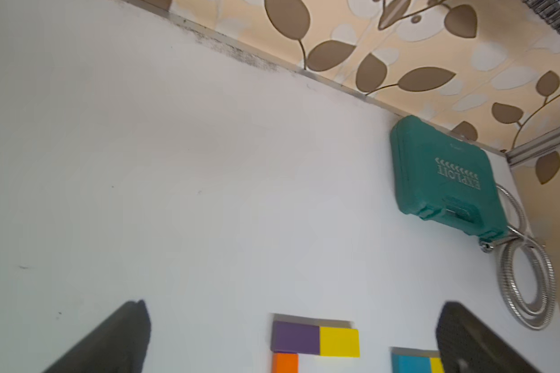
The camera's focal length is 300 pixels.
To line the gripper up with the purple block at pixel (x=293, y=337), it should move 0.00 m to the left and 0.27 m down.
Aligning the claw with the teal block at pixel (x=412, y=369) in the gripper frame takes 0.16 m to the right and 0.35 m down.
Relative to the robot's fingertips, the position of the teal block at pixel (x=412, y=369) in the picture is lower.
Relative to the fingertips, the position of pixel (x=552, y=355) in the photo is lower.
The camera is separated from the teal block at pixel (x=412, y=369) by 0.41 m.
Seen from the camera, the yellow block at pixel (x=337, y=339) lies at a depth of 0.38 m.
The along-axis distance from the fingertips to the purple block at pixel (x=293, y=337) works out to 0.16 m.
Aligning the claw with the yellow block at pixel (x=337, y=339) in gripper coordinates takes 0.06 m to the right and 0.29 m down.
